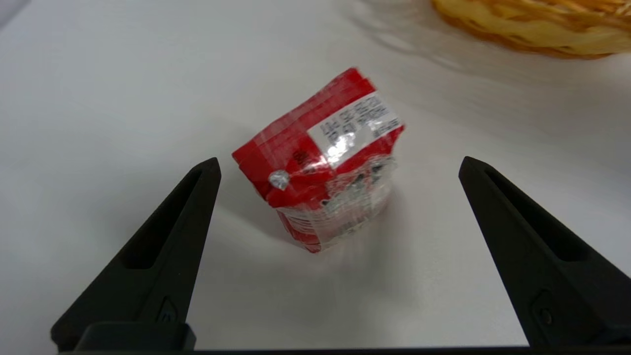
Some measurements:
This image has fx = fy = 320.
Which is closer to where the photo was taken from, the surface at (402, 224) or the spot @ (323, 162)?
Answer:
spot @ (323, 162)
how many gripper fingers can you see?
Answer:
Two.
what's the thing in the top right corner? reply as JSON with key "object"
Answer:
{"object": "yellow-brown woven basket"}
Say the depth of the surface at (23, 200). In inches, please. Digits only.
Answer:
8
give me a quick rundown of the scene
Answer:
A small red and white packet with a white printed label sits on a pale, smooth surface between two black gripper fingers. Part of a yellow-brown woven basket shows at the top right. The rest of the surface looks clear.
